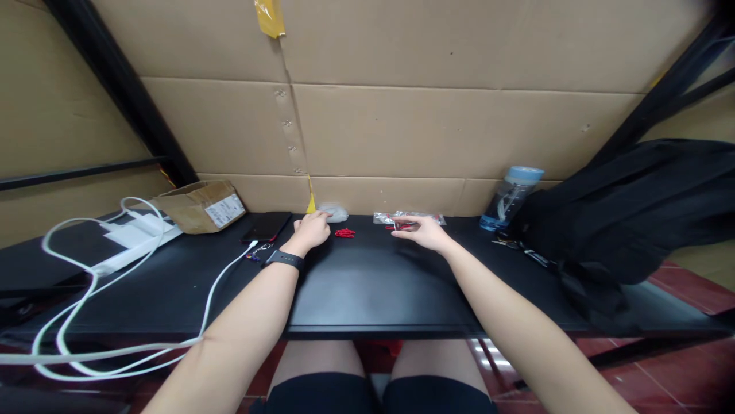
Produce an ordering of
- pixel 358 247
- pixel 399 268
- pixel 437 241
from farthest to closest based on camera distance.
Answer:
1. pixel 358 247
2. pixel 399 268
3. pixel 437 241

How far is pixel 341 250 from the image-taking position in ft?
1.444

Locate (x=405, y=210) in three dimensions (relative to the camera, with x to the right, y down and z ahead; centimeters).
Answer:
(10.1, 2.5, 60.4)

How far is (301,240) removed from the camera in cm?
36.6

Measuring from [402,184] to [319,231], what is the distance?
302 millimetres

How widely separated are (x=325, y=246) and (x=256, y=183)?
0.324 meters

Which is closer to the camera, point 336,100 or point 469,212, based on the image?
point 336,100

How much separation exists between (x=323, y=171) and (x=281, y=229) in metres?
0.246

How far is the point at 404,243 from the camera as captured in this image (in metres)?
0.474

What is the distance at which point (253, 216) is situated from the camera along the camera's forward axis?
2.036ft

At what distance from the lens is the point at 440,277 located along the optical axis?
1.251 feet

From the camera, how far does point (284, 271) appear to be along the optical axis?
297 millimetres

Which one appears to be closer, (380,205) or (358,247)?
(358,247)

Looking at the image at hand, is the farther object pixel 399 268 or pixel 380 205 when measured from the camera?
pixel 380 205

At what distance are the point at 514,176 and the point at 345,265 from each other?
1.647 ft

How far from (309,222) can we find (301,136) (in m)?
0.284

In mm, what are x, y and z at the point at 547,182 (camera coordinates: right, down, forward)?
(521, -87, 544)

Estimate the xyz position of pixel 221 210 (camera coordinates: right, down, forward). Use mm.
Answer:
(-419, 22, 491)

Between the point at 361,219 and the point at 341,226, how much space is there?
0.073m

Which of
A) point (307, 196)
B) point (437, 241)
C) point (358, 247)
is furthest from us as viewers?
point (307, 196)

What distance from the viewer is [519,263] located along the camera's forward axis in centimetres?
44.4

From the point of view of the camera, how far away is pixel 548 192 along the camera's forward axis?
0.525m

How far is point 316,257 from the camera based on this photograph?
415mm
